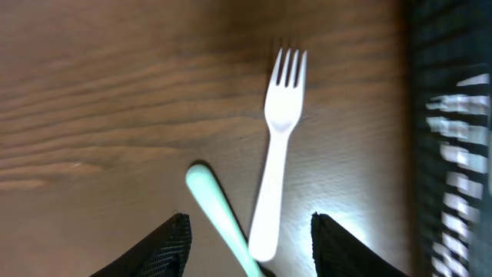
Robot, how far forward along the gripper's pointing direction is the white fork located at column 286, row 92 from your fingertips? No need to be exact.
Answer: 0.10 m
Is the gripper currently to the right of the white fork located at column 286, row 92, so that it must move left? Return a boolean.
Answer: false
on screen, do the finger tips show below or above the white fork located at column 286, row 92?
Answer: below
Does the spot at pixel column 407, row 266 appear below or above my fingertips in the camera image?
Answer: below
